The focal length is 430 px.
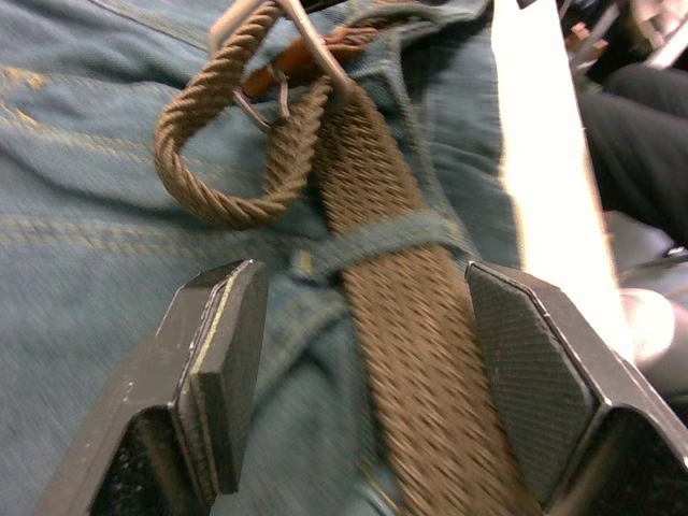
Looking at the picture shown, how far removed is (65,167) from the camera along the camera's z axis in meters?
0.135

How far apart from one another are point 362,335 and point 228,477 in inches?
1.91

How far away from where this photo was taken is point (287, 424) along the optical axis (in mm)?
97

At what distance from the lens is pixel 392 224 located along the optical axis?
0.124 metres

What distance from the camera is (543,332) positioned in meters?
0.065

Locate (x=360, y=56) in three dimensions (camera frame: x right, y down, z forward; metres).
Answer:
(0.008, -0.075, 0.158)

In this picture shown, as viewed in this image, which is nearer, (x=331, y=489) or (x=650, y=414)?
(x=650, y=414)

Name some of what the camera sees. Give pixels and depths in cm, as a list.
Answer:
- braided belt [398, 311]: 10.7 cm

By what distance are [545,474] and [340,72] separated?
114mm

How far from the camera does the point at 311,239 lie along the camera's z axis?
0.134m

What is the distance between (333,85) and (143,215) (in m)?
0.070

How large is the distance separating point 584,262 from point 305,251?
13.3cm

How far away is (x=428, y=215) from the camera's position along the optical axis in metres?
0.125

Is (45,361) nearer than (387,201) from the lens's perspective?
Yes

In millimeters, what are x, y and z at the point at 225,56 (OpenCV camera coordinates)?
(-31, -54, 114)

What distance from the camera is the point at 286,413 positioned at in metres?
0.098

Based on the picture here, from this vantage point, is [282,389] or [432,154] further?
[432,154]

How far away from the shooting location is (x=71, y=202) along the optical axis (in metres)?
0.126
